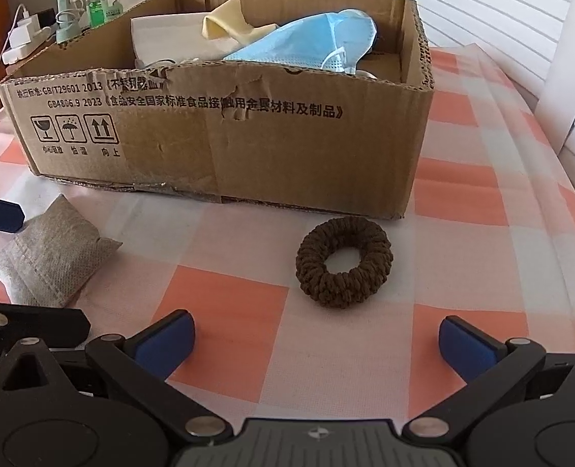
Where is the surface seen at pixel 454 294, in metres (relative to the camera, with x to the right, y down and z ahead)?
(0.076, 0.028, 0.160)

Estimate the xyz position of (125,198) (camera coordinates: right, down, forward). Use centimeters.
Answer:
(-9.7, -2.0, 21.2)

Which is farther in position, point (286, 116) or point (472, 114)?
point (472, 114)

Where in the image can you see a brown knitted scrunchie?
[343,262]

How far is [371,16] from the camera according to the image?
0.32 metres

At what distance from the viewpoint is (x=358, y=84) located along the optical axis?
0.14m

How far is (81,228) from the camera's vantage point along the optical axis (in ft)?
0.60

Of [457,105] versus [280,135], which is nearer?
[280,135]

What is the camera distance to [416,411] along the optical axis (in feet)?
0.41

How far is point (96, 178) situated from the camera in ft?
0.70

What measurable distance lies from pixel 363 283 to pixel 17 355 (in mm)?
129

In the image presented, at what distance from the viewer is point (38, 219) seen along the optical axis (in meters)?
0.19

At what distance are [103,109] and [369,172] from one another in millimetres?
140

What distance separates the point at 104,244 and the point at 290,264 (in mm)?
98

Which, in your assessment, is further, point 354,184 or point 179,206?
point 179,206

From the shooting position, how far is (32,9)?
2.301 feet

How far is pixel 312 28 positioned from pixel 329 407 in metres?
0.26

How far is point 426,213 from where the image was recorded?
7.74 inches
